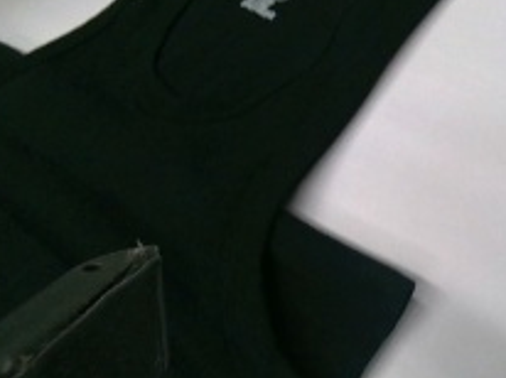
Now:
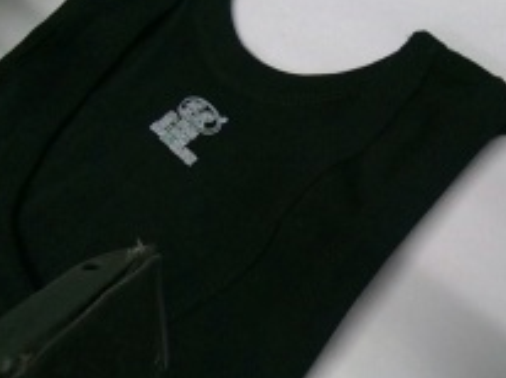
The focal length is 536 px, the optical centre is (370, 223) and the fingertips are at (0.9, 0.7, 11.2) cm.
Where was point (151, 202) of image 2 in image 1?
[247, 42]
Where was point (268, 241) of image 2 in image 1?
[329, 44]
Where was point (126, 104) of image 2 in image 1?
out of view
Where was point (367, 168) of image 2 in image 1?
out of view
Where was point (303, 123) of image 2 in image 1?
out of view
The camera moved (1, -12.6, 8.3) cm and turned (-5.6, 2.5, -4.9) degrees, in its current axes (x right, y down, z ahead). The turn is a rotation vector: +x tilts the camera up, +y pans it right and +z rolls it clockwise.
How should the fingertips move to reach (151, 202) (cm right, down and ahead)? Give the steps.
Match in image 1: (247, 42)
Lens distortion: small
Corrected for the turn = (247, 42) rotated by (5.6, -2.5, 4.9) degrees = (236, -32)
Disparity in y = -32 - 202 = -234 px
Pixels from centre = -32 - 223 = -255 px
Depth = (focal length × move down - pixels from centre × move ahead) / disparity = (536 × (-12.6) - (-255) × 8.3) / (-234) = (-6753.6 - (-2116.5)) / (-234) = -4637.1 / (-234) = 19.8 cm
Right of the camera = (x - centre x) × depth / focal length = (151 - 370) × 19.8 / 536 = -8.1 cm
Down from the camera = (y - centre y) × depth / focal length = (202 - 223) × 19.8 / 536 = -0.8 cm
From the fingertips = (right, down, depth) - fingertips = (-8.1, -0.8, 19.8) - (0.9, 0.7, 11.2) = (-9.0, -1.5, 8.6) cm
Between the fingers? no
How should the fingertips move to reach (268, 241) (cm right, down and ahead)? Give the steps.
Match in image 1: (329, 44)
Lens distortion: small
Corrected for the turn = (329, 44) rotated by (5.6, -2.5, 4.9) degrees = (322, -21)
Disparity in y = -21 - 241 = -262 px
Pixels from centre = -21 - 223 = -244 px
Depth = (focal length × move down - pixels from centre × move ahead) / disparity = (536 × (-12.6) - (-244) × 8.3) / (-262) = (-6753.6 - (-2025.2)) / (-262) = -4728.4 / (-262) = 18.0 cm
Right of the camera = (x - centre x) × depth / focal length = (268 - 370) × 18.0 / 536 = -3.4 cm
Down from the camera = (y - centre y) × depth / focal length = (241 - 223) × 18.0 / 536 = 0.6 cm
From the fingertips = (right, down, depth) - fingertips = (-3.4, 0.6, 18.0) - (0.9, 0.7, 11.2) = (-4.3, -0.1, 6.8) cm
Between the fingers? no
